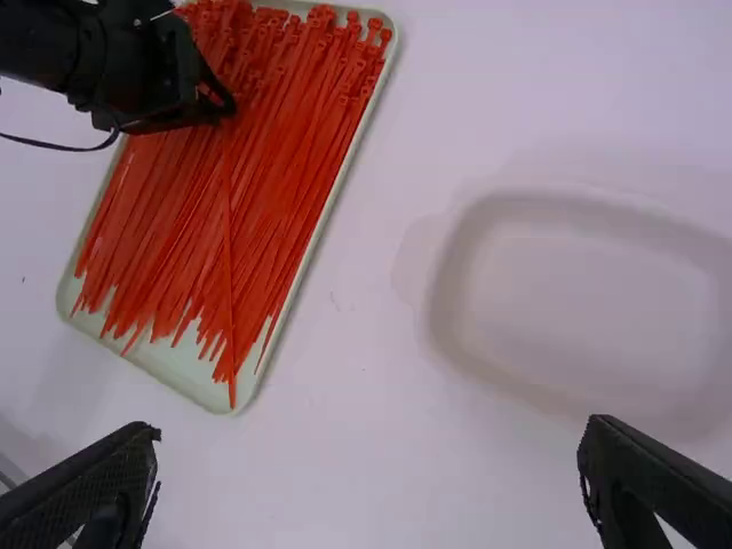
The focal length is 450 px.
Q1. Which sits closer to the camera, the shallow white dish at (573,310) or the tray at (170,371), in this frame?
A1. The shallow white dish

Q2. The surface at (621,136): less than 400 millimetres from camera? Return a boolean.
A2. True

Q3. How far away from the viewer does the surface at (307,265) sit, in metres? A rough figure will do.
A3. About 0.38 metres

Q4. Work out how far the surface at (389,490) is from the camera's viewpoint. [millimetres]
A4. About 326 millimetres

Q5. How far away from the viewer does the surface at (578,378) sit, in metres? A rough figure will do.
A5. About 0.29 metres

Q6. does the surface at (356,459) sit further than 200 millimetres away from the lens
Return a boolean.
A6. True

